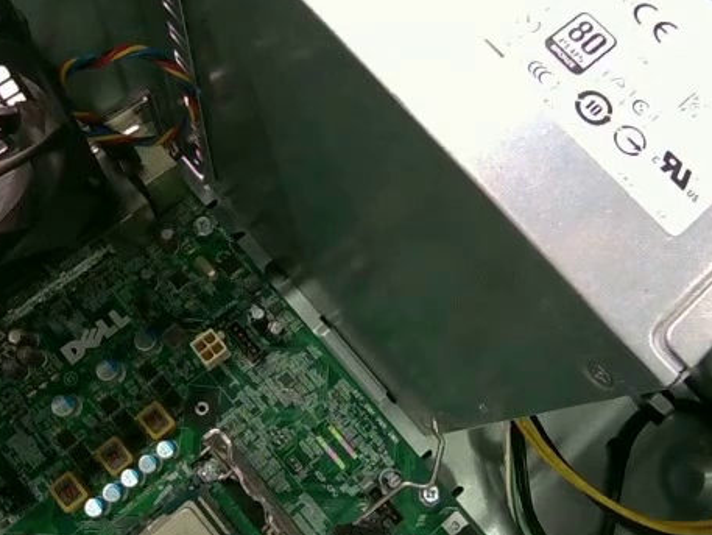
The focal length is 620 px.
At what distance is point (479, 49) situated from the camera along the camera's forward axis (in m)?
0.110

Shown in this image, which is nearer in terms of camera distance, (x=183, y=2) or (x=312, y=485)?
(x=183, y=2)

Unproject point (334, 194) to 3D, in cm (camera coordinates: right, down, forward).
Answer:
(-0.6, -1.8, 15.5)

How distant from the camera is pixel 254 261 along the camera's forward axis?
248 mm

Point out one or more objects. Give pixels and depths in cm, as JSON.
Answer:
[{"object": "power supply box", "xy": [497, 125], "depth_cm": 10.6}]

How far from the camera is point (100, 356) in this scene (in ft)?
0.725

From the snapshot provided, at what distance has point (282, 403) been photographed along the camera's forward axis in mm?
225

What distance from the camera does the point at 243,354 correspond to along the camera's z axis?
0.749ft

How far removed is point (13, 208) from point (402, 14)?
123mm

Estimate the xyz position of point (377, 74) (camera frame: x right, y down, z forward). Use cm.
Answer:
(0.4, -3.3, 10.7)

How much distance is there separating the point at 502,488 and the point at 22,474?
0.175 meters

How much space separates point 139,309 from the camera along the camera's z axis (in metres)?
0.228

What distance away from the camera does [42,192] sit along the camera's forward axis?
169mm

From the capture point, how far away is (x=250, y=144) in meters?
0.182

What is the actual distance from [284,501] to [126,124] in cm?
14.4

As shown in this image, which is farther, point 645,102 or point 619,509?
point 619,509

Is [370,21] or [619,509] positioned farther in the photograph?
[619,509]
